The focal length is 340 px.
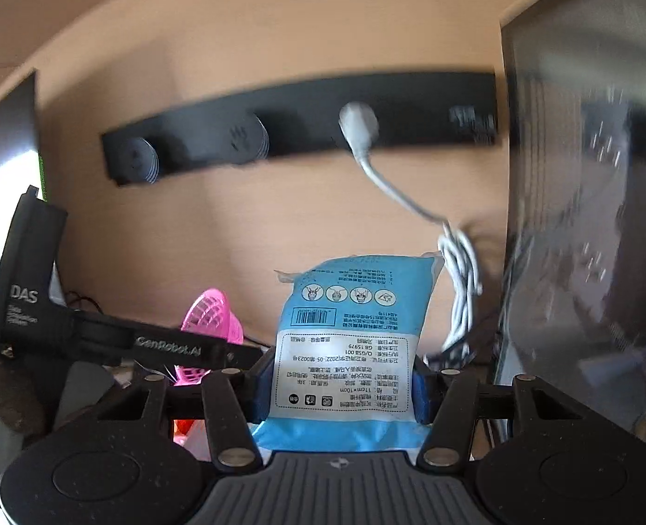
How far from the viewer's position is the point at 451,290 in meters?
0.396

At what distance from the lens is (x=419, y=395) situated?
0.101 metres

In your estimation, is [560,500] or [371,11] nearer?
[560,500]

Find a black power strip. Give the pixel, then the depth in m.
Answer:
(298, 131), 0.346 m

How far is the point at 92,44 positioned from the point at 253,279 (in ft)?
1.470

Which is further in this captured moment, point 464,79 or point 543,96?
point 464,79

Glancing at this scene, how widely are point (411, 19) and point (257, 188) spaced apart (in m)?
0.259

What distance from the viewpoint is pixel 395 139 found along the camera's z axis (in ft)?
1.087

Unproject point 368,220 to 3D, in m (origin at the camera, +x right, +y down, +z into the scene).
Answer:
(0.051, -0.047, 0.387)

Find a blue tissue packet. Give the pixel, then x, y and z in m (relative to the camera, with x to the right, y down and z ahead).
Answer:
(351,335), at (0.010, 0.025, 0.119)

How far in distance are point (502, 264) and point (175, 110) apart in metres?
0.429

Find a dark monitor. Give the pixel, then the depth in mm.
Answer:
(605, 219), 139 mm

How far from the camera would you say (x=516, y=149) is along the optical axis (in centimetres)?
24.4

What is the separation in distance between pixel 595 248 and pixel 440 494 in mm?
176

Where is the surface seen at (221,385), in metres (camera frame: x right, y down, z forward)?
(-0.027, 0.032, 0.085)

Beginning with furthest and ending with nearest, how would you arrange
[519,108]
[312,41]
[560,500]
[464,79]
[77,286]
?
[77,286]
[312,41]
[464,79]
[519,108]
[560,500]

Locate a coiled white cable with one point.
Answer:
(460, 279)

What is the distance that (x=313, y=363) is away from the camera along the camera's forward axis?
11.5cm

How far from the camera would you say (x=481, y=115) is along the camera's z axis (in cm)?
30.0

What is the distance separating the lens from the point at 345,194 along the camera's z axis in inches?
15.00

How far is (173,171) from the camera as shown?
0.401 m
